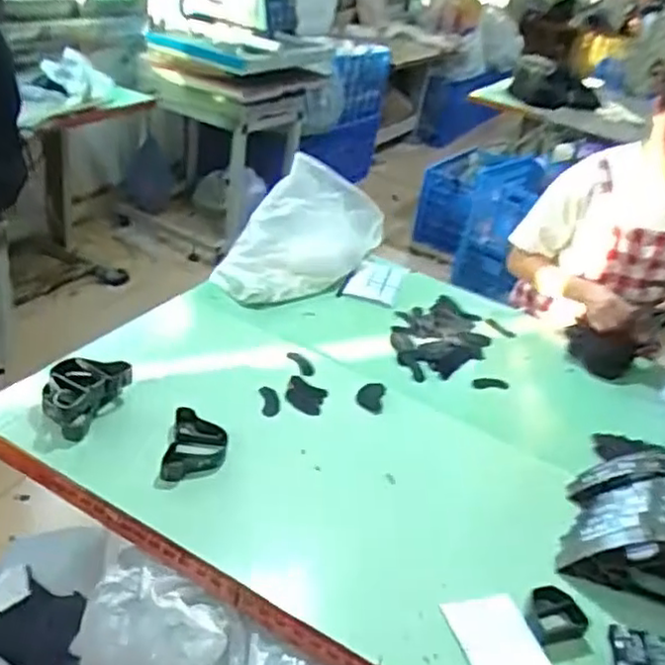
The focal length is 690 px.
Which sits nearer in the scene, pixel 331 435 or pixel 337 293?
pixel 331 435

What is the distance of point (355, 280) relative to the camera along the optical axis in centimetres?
160.0

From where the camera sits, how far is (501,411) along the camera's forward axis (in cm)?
131.9

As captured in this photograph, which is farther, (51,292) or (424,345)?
(51,292)

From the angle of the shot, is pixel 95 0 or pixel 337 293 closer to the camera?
pixel 337 293

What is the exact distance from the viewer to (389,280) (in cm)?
161.1

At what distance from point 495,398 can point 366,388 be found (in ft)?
0.89

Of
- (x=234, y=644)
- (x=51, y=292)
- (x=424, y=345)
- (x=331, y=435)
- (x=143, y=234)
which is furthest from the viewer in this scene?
(x=143, y=234)

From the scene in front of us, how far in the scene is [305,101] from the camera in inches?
97.10

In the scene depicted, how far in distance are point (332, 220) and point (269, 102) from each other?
0.95 m

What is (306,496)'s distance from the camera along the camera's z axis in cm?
108.7

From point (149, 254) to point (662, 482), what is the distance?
217.9 centimetres

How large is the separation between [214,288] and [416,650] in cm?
82.7

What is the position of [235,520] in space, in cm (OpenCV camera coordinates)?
(-15.2, 29.2, 107.2)

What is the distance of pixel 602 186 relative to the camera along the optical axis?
1.53 metres

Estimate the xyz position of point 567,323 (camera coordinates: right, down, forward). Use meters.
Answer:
(0.536, -0.021, 1.570)

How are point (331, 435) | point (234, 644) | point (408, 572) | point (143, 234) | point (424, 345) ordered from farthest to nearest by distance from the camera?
1. point (143, 234)
2. point (424, 345)
3. point (331, 435)
4. point (408, 572)
5. point (234, 644)

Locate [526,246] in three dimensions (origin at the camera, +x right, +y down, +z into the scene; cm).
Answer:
(44.4, -19.5, 157.2)

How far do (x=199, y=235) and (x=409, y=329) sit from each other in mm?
1444

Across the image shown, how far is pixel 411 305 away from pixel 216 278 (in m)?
0.47

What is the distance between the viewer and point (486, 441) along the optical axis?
1229 mm

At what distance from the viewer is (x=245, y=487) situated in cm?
108.9

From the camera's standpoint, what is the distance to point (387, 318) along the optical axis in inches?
58.56
